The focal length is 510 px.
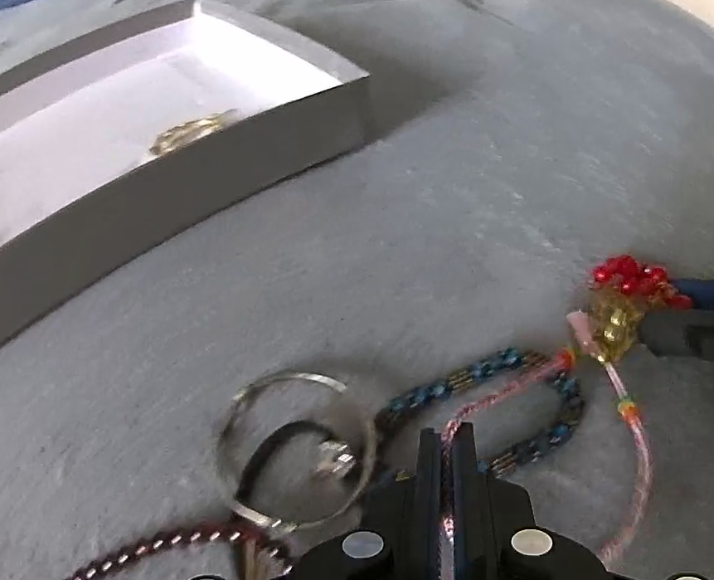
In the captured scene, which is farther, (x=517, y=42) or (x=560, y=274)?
(x=517, y=42)

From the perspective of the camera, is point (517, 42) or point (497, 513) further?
point (517, 42)

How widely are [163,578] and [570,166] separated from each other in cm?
24.9

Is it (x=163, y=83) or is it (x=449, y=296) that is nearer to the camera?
(x=449, y=296)

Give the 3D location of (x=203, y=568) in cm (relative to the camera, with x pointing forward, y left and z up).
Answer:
(11.6, 4.3, -7.1)

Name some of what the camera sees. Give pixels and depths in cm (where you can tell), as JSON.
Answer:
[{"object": "dark blue bead bracelet", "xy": [497, 364]}, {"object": "pink cord necklace", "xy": [640, 451]}, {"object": "grey tray", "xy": [250, 161], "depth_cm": 19.8}, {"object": "gold pendant", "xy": [611, 328], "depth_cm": 16.4}, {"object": "silver ring", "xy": [300, 443]}, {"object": "dark red bead chain", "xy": [148, 548]}]

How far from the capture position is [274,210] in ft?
0.679

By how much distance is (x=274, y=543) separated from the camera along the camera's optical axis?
0.118m

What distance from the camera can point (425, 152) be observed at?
0.240 metres

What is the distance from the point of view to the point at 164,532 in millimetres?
120

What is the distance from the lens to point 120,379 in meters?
0.153

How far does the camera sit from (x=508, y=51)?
1.126ft

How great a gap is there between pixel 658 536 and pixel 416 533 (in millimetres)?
91

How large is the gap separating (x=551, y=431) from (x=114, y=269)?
16.5 cm

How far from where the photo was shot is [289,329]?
16.7 cm

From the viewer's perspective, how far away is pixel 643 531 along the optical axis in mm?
119

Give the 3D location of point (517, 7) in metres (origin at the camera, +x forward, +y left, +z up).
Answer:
(0.430, -0.144, 0.280)

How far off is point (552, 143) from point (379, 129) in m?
0.094
